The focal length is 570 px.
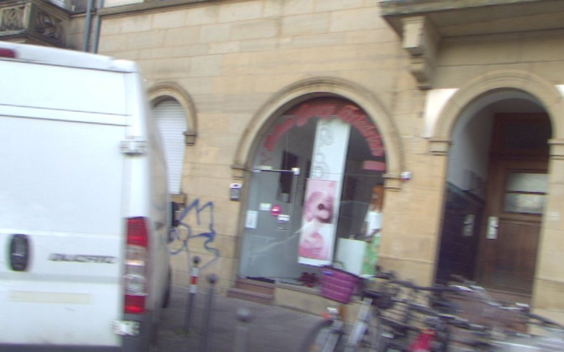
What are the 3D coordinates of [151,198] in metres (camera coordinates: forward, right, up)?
(3.71, -0.85, -0.14)

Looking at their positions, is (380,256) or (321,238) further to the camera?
(321,238)

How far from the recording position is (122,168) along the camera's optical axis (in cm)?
366

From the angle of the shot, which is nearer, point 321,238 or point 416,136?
point 416,136

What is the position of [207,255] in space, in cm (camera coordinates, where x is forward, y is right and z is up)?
(1033, -137, -141)

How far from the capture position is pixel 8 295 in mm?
3465

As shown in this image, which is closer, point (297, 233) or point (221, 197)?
point (221, 197)

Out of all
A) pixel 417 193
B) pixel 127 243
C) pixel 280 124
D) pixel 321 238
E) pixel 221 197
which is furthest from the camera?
pixel 280 124

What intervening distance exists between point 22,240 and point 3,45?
1181 mm

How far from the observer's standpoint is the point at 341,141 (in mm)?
9737

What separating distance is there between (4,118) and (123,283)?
1222mm

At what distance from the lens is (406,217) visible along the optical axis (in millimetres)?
8531

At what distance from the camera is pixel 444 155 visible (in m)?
8.40

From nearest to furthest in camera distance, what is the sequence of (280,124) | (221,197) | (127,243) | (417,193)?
(127,243) → (417,193) → (221,197) → (280,124)

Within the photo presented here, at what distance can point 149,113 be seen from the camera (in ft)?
13.1

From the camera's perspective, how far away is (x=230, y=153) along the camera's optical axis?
34.2 feet

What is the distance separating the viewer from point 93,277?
3.57 m

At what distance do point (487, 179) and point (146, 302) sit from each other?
27.8 feet

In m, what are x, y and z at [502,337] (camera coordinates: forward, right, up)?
(3.79, 1.50, -1.06)

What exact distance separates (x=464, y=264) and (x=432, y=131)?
324 cm

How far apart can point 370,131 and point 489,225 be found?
10.3 ft

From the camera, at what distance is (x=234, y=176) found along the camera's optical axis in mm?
10236

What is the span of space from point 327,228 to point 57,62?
21.2 ft
